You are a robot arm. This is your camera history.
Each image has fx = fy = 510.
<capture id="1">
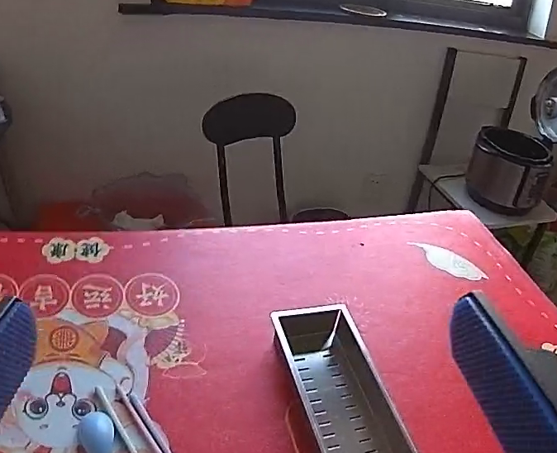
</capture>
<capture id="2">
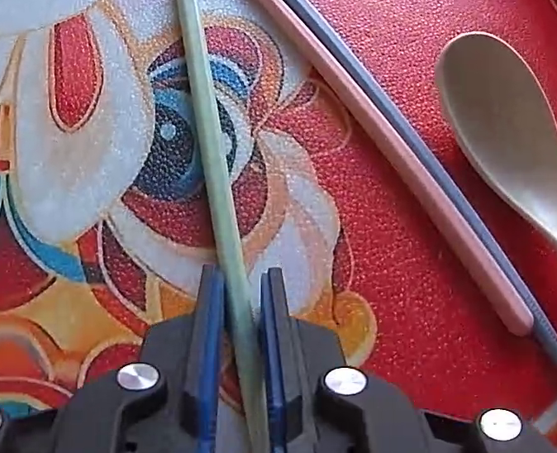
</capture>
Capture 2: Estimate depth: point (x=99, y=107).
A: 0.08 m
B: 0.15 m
B
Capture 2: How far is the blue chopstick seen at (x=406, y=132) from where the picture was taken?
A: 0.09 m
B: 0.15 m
B
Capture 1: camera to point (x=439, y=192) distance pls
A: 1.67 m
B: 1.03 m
A
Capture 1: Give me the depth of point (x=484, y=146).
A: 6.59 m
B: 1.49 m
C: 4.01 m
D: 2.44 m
B
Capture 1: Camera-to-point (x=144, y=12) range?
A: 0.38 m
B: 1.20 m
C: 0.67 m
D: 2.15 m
B
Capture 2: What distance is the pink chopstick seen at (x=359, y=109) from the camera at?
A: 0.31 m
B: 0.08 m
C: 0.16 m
C
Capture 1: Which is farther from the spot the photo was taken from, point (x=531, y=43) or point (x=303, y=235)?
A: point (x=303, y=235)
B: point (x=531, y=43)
B
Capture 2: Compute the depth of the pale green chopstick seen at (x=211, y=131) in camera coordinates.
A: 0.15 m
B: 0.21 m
A
